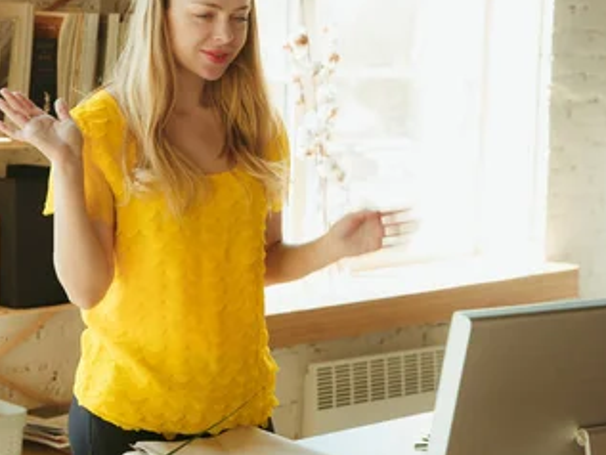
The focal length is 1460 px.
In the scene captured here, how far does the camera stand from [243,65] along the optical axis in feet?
8.13

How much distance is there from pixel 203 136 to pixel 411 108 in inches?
96.9

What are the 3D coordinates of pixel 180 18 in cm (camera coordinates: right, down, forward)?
(-20, -34, 234)

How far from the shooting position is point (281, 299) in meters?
4.26

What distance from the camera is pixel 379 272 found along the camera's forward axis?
473 centimetres

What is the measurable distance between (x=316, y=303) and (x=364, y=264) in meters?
0.50

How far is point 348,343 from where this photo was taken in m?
4.42

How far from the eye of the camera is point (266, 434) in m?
2.26

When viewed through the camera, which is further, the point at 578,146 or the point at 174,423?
the point at 578,146

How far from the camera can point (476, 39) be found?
4971mm

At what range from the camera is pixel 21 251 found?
10.7 ft

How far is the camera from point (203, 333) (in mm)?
2339

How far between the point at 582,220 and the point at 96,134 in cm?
308

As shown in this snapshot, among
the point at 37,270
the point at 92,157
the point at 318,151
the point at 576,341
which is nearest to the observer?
the point at 576,341

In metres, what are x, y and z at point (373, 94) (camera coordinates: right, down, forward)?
(0.23, -0.42, 4.68)

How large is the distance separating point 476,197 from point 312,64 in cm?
101

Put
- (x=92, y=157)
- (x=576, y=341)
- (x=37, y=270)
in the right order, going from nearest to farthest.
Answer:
(x=576, y=341)
(x=92, y=157)
(x=37, y=270)

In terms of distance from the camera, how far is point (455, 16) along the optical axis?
493cm

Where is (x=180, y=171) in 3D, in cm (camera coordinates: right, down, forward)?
(-19, -9, 230)

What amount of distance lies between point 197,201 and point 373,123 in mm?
2421

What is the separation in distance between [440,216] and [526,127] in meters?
0.41

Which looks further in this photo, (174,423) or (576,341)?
(174,423)

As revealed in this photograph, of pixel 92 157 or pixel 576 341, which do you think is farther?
pixel 92 157
